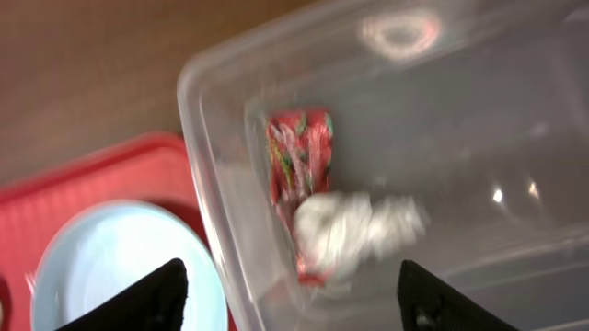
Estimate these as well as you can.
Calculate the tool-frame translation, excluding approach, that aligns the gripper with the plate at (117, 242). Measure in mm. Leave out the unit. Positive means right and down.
[-163, 109]
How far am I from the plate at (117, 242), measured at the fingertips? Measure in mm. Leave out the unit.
245
